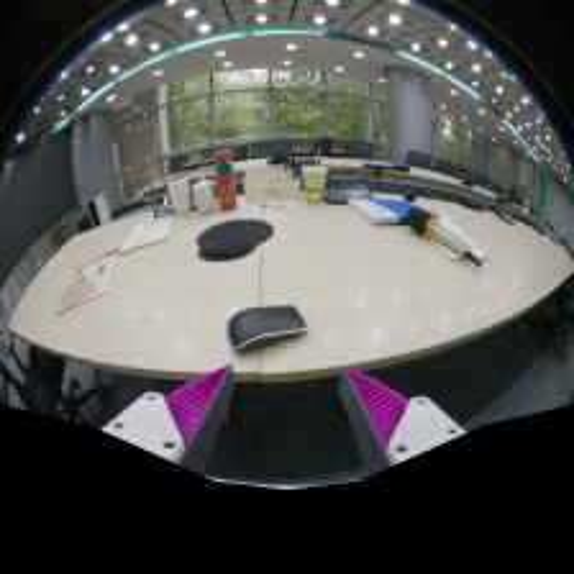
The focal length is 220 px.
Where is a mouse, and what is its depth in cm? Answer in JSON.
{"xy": [247, 329], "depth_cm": 28.8}
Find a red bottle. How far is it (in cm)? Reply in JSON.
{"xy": [224, 157], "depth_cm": 64.5}
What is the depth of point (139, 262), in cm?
49.9
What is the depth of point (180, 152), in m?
4.346
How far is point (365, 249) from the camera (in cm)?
50.0
